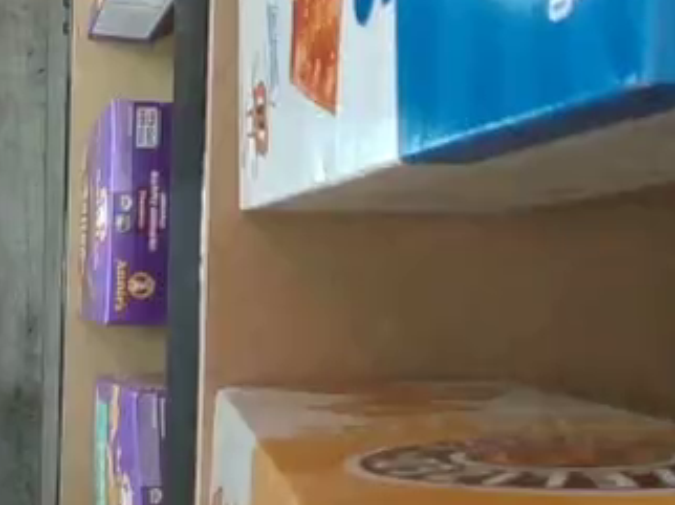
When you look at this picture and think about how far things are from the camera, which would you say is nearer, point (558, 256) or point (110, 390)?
point (558, 256)
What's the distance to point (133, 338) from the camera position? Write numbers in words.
ninety-six centimetres
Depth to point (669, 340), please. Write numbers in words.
thirty-five centimetres
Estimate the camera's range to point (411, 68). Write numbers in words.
nineteen centimetres
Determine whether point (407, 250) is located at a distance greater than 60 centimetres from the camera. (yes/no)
no
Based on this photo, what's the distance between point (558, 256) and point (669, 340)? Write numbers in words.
four centimetres
